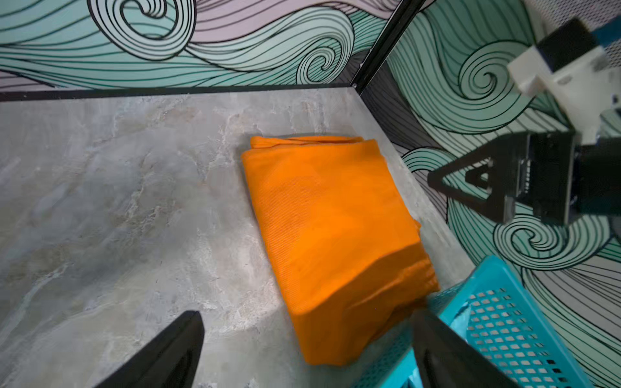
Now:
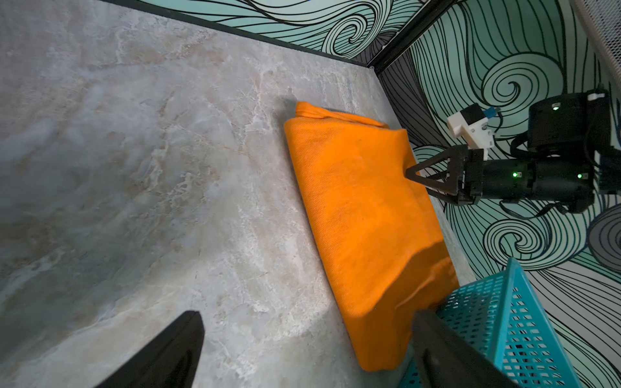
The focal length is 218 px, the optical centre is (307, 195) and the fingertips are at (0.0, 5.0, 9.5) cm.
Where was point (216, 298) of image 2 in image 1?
[171, 297]
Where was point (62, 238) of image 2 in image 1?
[67, 257]
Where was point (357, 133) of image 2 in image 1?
[310, 153]
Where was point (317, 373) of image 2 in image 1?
[261, 363]
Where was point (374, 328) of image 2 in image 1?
[318, 326]
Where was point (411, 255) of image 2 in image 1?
[375, 259]
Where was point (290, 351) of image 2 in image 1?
[234, 342]
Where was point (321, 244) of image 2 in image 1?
[269, 253]
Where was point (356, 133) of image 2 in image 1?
[310, 153]
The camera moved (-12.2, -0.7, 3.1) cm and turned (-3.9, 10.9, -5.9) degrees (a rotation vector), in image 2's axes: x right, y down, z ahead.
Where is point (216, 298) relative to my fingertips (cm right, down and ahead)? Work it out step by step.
Same point in image 1: (171, 297)
Lens distortion: small
Corrected for the turn = (171, 297) rotated by (3.9, -10.9, 5.9) degrees = (99, 275)
Disparity in x = 99 - 216 = -117 px
Pixels from centre = 99 - 307 = -208 px
Depth = (focal length * move right - pixels from centre * move ahead) / disparity = (218 * (-12.2) - (-208) * 3.1) / (-117) = (-2659.6 - (-644.8)) / (-117) = -2014.8 / (-117) = 17.2 cm
Right of the camera: about -7.3 cm
Down from the camera: about 7.7 cm
From the fingertips = (right, down, depth) - fingertips = (-7.3, 7.7, 17.2) - (0.0, 5.0, 9.5) = (-7.3, 2.7, 7.7) cm
Between the fingers? no
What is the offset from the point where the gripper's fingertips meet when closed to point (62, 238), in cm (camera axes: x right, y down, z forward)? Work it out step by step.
Same point in image 1: (67, 257)
Lens distortion: small
Corrected for the turn = (67, 257) rotated by (3.9, -10.9, 5.9) degrees = (-52, 223)
Disparity in x = -52 - 62 = -114 px
Pixels from centre = -52 - 307 = -359 px
Depth = (focal length * move right - pixels from centre * move ahead) / disparity = (218 * (-12.2) - (-359) * 3.1) / (-114) = (-2659.6 - (-1112.9)) / (-114) = -1546.7 / (-114) = 13.6 cm
Right of the camera: about -15.4 cm
Down from the camera: about 2.5 cm
From the fingertips = (right, down, depth) - fingertips = (-15.4, 2.5, 13.6) - (0.0, 5.0, 9.5) = (-15.4, -2.5, 4.1) cm
Between the fingers? no
